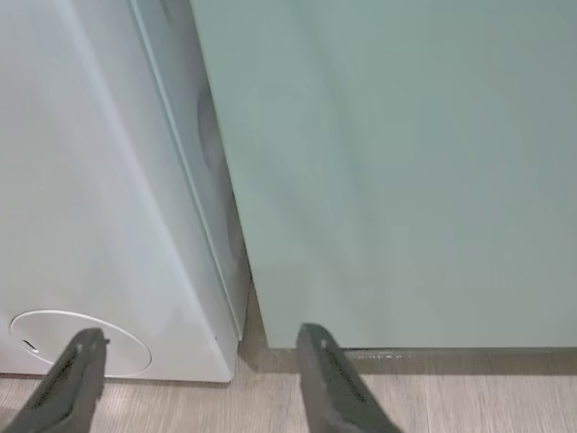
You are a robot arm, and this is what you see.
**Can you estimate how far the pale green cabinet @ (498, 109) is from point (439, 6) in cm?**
4.8 cm

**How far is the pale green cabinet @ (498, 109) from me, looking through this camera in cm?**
19.0 cm

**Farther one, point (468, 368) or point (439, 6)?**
Point (468, 368)

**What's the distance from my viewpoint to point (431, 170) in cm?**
21.1 cm

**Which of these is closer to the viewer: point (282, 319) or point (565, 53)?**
Point (565, 53)

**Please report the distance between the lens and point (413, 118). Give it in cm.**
19.1 cm

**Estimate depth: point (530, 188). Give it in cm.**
21.9 cm

